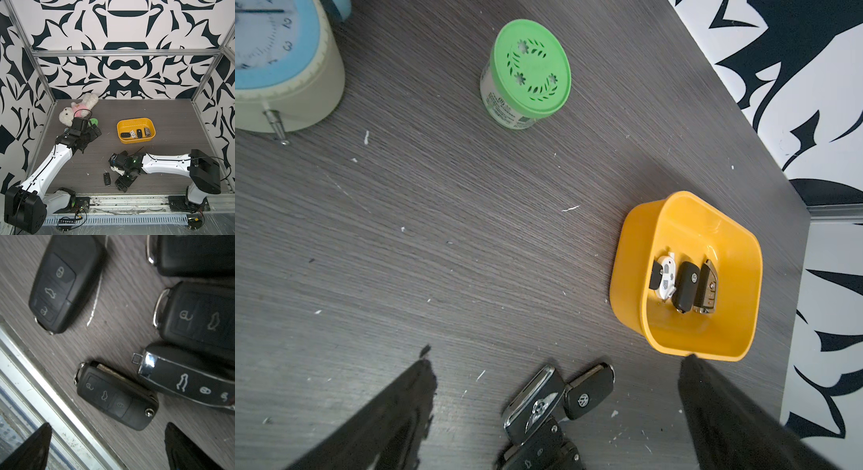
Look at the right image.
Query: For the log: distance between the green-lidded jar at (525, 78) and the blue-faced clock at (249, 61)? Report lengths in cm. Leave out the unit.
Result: 15.2
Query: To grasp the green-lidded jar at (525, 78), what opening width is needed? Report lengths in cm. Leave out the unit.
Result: 6.9
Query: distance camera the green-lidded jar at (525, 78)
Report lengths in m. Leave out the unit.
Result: 0.206
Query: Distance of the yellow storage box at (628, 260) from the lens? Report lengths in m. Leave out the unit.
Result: 0.289
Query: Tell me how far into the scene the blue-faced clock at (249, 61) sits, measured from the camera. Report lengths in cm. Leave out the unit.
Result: 12.6
